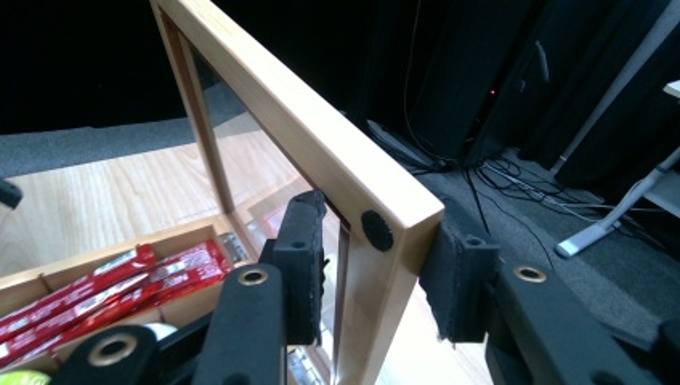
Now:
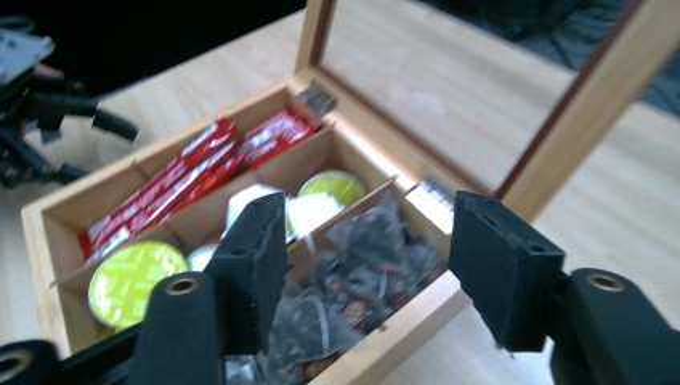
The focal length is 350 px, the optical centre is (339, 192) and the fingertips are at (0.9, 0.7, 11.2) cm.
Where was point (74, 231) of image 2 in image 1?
out of view
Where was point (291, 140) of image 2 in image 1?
[203, 276]
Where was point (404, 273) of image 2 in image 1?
out of view
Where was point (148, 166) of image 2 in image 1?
[55, 279]
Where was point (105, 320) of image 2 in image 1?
out of view
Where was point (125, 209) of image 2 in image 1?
[14, 320]
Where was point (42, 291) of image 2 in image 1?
out of view
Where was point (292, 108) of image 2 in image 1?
[212, 242]
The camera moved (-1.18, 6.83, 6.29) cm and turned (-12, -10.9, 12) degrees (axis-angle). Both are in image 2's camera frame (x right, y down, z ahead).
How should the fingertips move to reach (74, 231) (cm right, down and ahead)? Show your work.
Same point in image 1: out of view, so can't triangulate
Estimated depth ≈ 26.6 cm
Right of the camera ≈ -20.4 cm
Down from the camera ≈ 3.0 cm
Offset = (right, down, depth) - fingertips = (-20.4, 3.0, 26.6) - (0.9, 0.7, 11.2) = (-21.3, 2.3, 15.4) cm
Between the fingers? no
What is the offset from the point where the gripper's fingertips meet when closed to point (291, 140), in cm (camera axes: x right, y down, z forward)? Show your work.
Same point in image 1: (203, 276)
Lens distortion: small
Corrected for the turn = (203, 276) rotated by (12, 10.9, -12) degrees = (289, 217)
Parallax in y = 217 - 140 = 77 px
Pixels from centre = 217 - 192 = 25 px
Depth = (focal length * move down - pixels from centre * move ahead) / parallax = (350 * 6.83 - 25 * 6.29) / 77 = (2390.5 - 157.25) / 77 = 2233.25 / 77 = 29.0 cm
Right of the camera = (x - centre x) * depth / focal length = (291 - 339) * 29.0 / 350 = -4.0 cm
Down from the camera = (y - centre y) * depth / focal length = (140 - 192) * 29.0 / 350 = -4.3 cm
Offset = (right, down, depth) - fingertips = (-4.0, -4.3, 29.0) - (0.9, 0.7, 11.2) = (-4.9, -5.0, 17.8) cm
Between the fingers? no
